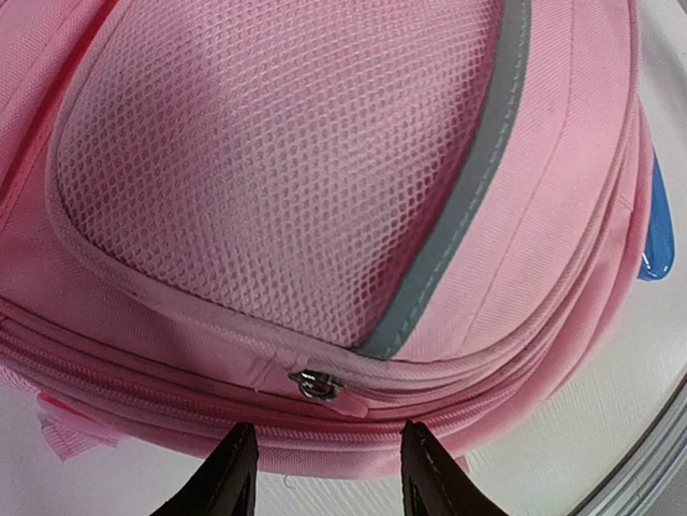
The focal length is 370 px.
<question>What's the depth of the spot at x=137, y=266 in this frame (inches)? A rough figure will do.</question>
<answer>3 inches.</answer>
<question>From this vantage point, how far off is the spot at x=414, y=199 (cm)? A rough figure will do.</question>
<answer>8 centimetres.</answer>
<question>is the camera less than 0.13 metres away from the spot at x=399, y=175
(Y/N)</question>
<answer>Y.</answer>
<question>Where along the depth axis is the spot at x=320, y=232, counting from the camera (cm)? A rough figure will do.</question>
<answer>8 centimetres.</answer>
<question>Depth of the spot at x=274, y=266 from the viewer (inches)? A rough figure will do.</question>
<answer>3 inches.</answer>
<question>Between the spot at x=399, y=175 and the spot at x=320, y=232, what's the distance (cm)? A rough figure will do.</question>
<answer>2 centimetres.</answer>
